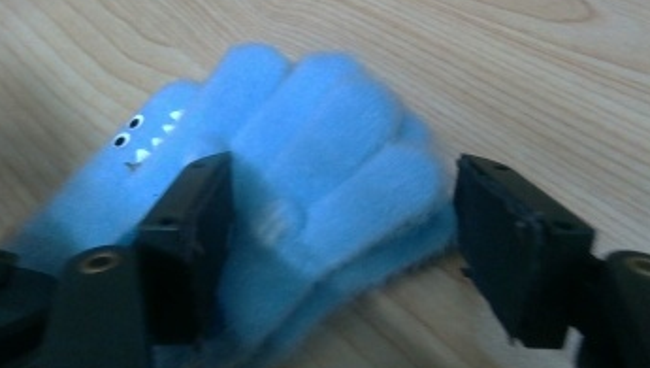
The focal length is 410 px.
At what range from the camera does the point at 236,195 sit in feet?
0.292

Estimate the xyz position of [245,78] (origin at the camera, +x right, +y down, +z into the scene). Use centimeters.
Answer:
(-2.3, -3.0, 11.5)

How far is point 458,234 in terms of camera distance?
101 millimetres

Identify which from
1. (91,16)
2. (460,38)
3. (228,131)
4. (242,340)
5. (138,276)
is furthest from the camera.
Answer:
(91,16)

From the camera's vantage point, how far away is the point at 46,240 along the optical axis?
0.091m

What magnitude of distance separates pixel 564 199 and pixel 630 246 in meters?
0.018

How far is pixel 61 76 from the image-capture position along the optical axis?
5.64 inches

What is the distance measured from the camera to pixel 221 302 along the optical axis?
8.2cm

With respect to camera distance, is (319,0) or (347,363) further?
(319,0)

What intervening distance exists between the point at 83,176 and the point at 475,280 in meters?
0.105

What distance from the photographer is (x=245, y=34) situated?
0.143 metres

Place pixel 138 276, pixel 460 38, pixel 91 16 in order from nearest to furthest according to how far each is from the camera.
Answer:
pixel 138 276
pixel 460 38
pixel 91 16

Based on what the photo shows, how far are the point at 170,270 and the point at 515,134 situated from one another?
100mm

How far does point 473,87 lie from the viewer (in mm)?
126

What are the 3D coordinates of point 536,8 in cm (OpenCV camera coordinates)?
(6.9, -5.8, 13.6)

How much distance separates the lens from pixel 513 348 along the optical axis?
0.099m

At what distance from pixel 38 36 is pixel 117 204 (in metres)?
0.108

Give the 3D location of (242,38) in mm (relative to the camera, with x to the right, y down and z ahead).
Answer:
(-30, -52, 142)

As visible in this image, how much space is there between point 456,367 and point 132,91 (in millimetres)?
129

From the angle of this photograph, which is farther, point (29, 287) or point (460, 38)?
point (460, 38)

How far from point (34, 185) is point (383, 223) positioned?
0.367ft

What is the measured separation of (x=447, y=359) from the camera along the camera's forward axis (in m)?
0.099

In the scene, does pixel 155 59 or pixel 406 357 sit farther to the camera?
pixel 155 59
